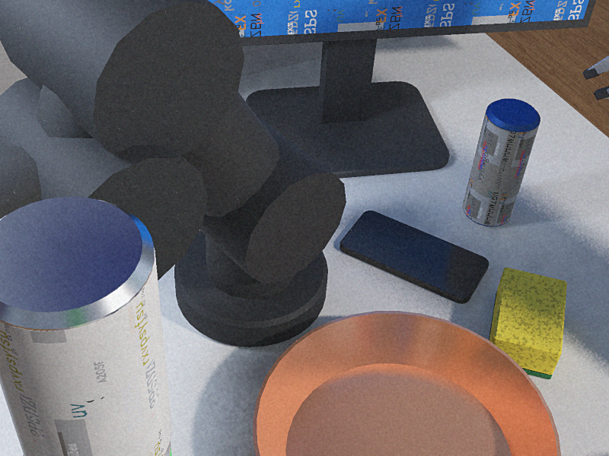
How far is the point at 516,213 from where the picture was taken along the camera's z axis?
0.915 meters

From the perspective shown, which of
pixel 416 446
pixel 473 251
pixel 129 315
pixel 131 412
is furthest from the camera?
pixel 473 251

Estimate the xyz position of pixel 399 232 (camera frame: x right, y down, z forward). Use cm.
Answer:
(9.8, 0.5, 87.1)

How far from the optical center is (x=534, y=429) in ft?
2.235

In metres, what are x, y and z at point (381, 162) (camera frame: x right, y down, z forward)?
(0.086, -0.074, 0.950)

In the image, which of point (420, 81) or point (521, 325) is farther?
point (420, 81)

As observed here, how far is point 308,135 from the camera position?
3.210ft

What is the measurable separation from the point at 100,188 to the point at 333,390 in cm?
32.2

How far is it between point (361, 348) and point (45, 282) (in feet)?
1.591

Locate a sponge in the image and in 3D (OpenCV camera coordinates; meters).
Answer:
[530, 320], at (0.202, 0.083, 0.753)

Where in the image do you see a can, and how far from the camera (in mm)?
[500, 161], 832 mm

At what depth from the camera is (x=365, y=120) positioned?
1005 mm

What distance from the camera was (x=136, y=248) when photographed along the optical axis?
0.304 m

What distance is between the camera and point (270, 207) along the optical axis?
0.651 metres

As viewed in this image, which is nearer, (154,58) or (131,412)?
(131,412)

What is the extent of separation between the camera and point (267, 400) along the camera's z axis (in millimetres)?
679

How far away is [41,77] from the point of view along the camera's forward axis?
52.0cm

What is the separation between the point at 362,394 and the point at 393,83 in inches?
18.60

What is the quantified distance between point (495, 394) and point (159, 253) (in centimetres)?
32.8
